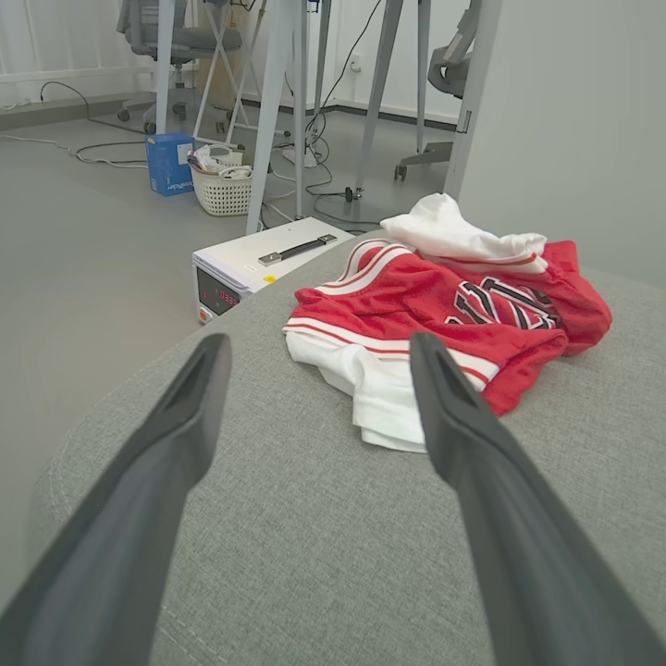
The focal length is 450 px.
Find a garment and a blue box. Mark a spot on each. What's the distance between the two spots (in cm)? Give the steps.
Garment: pixel (497, 294), depth ≈ 31.6 cm
Blue box: pixel (167, 146), depth ≈ 159.3 cm
Difference in the image plane ≈ 84.9 cm
Depth difference = 159.3 - 31.6 = 127.7 cm
Distance = sqrt(difference in the image plane^2 + depth difference^2) = sqrt(84.9^2 + 127.7^2) = 153.3 cm
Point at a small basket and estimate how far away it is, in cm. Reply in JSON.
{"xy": [225, 192], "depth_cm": 146.9}
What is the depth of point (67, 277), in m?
1.233
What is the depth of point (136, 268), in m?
1.278
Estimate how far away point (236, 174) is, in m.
1.489
